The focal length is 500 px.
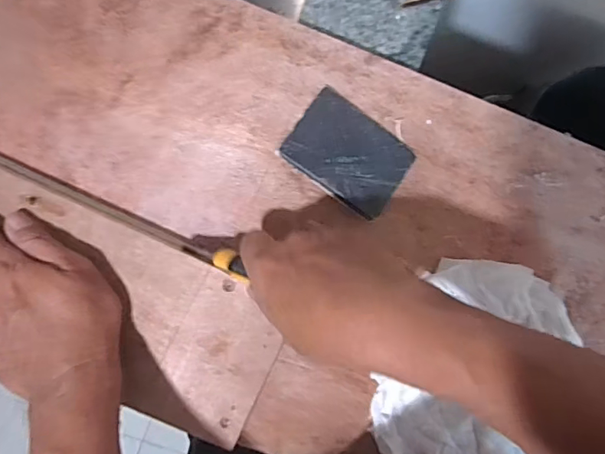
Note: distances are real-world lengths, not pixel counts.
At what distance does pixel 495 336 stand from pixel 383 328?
0.197 ft

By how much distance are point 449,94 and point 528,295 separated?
178mm

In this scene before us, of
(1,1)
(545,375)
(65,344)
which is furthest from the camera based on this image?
(1,1)

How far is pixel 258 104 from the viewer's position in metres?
0.40

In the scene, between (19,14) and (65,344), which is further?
(19,14)

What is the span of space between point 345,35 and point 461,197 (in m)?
0.17

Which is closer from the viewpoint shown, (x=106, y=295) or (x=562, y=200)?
(x=106, y=295)

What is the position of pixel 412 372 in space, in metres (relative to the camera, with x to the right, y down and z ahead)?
(0.058, 0.076, 0.266)

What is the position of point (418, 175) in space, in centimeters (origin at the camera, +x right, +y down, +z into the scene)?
(9.6, -4.2, 40.8)

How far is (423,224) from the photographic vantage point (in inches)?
16.13

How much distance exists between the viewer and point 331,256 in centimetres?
30.5

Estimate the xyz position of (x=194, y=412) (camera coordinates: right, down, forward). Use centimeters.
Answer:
(-7.9, 13.7, 38.9)

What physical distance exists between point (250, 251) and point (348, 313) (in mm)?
97

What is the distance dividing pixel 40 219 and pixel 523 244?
0.38 m

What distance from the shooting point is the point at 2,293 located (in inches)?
13.56

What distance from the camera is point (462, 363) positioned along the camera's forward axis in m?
0.26

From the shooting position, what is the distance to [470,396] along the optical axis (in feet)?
0.86

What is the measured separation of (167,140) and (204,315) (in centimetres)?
13.9

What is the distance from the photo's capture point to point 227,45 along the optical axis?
39.8cm

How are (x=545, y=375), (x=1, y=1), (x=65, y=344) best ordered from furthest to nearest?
(x=1, y=1), (x=65, y=344), (x=545, y=375)

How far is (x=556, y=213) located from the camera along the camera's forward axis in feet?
1.36

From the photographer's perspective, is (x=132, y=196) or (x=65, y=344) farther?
(x=132, y=196)

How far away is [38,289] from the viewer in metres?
0.34
